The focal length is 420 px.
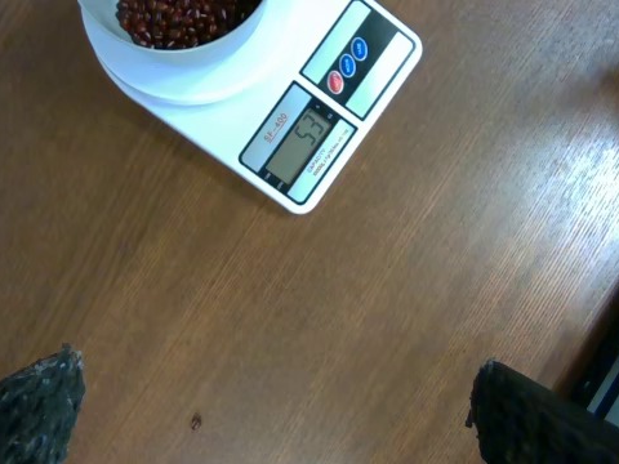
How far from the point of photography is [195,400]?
0.298 m

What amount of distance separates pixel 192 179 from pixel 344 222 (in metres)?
0.116

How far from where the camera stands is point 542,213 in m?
0.314

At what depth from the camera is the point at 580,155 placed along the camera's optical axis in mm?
317

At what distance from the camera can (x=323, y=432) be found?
11.84 inches

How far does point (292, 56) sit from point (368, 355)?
0.714ft

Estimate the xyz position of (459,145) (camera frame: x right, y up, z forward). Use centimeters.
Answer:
(11.0, 6.4, 31.4)

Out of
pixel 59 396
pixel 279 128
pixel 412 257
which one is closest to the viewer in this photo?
pixel 59 396

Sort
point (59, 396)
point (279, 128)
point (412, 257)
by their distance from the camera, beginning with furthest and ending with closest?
1. point (412, 257)
2. point (279, 128)
3. point (59, 396)

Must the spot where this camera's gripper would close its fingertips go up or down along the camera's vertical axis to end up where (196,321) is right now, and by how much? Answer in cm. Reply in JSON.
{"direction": "down", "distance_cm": 3.1}

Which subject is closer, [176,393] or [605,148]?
[176,393]

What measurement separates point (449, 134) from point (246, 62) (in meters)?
0.155

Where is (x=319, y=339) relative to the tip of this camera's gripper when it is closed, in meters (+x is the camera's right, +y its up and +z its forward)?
(0.013, -0.044, 0.208)

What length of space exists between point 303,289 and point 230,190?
90 mm

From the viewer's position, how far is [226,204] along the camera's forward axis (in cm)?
30.5

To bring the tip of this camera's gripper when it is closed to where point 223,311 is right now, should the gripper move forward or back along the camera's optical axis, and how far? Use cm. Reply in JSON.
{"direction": "forward", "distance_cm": 20.6}

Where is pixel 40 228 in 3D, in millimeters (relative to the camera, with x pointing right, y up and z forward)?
(-200, 2, 298)

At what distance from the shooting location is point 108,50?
268 millimetres

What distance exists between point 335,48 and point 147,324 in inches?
9.37

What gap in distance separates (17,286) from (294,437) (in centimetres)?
23.2

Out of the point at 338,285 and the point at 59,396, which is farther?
the point at 338,285

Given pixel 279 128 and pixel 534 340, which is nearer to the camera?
pixel 279 128

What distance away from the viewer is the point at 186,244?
302mm

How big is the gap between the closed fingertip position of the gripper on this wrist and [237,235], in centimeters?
21.7

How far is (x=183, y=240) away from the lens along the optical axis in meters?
0.302

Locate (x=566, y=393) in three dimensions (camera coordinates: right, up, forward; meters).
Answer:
(0.185, -0.117, 0.310)

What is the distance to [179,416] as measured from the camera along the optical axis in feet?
0.973
